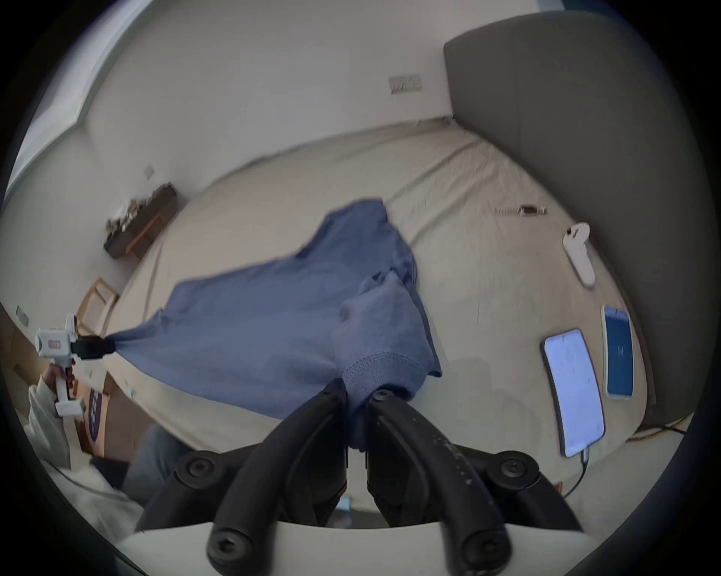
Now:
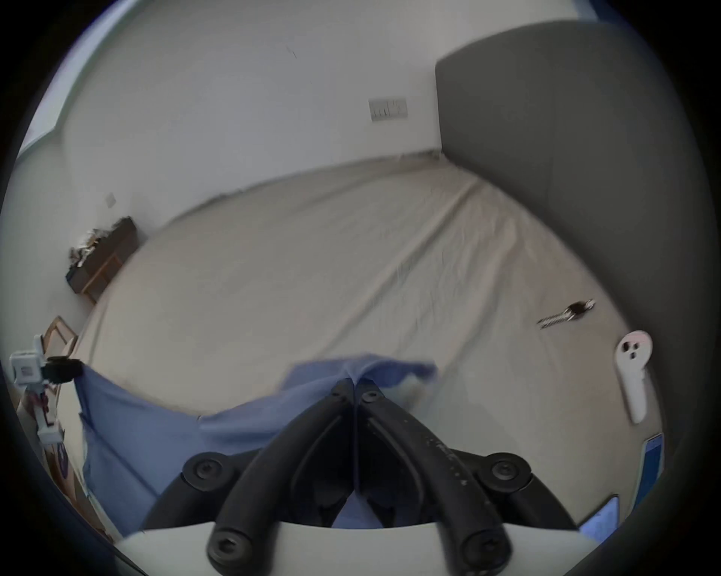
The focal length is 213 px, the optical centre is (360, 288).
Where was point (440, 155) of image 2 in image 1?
[451, 120]
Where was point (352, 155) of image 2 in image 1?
[376, 121]
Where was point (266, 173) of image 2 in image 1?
[302, 137]
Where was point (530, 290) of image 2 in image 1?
[492, 197]
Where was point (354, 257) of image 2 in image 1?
[380, 183]
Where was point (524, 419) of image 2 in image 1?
[478, 249]
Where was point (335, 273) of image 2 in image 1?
[368, 191]
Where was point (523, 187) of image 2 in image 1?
[504, 141]
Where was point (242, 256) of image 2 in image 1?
[300, 190]
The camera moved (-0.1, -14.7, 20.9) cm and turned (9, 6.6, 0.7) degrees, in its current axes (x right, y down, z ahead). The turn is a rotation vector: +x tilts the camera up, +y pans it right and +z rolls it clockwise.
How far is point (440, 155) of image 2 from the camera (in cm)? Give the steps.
In image 1: (451, 120)
Lens distortion: too large to triangulate
Estimated depth: about 84.1 cm
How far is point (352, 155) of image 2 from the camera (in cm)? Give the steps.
In image 1: (376, 121)
Lens distortion: too large to triangulate
Estimated depth: about 93.6 cm
